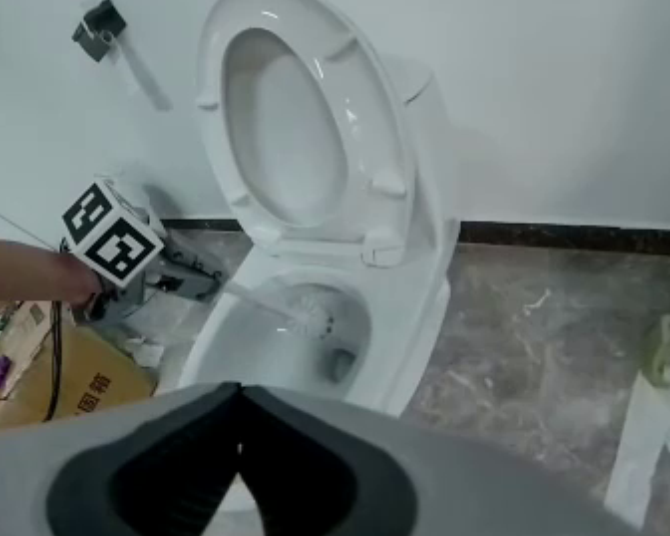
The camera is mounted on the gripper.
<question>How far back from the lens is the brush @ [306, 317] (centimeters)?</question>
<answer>63.8 centimeters</answer>
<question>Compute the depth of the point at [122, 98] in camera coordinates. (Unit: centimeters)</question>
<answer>85.9 centimeters</answer>
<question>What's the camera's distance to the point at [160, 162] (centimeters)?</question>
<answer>113.4 centimeters</answer>
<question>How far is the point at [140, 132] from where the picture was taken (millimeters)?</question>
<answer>1003 millimeters</answer>
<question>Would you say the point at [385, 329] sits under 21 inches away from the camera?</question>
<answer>yes</answer>
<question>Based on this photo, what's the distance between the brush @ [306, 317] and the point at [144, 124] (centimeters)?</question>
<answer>101.8 centimeters</answer>
